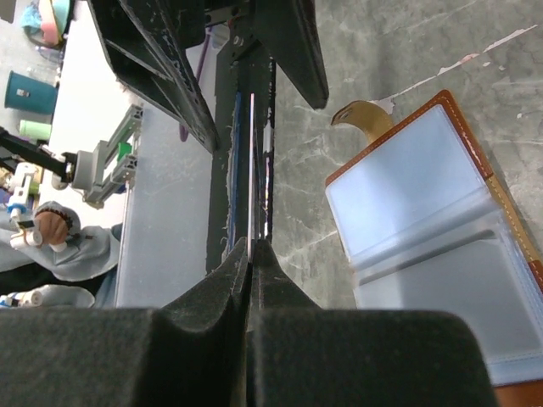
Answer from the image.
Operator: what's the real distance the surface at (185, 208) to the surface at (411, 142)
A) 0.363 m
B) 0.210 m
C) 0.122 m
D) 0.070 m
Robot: A)
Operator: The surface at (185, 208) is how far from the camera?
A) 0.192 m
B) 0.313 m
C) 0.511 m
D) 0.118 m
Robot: C)
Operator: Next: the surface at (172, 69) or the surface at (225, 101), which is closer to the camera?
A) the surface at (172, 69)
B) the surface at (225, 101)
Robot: A)
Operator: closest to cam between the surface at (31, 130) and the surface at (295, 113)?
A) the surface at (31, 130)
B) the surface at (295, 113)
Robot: B)
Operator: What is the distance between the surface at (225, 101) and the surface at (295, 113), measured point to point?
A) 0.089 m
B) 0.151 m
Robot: B)
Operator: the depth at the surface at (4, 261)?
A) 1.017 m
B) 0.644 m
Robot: A)
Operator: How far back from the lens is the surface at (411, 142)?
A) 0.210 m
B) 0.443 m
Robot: A)
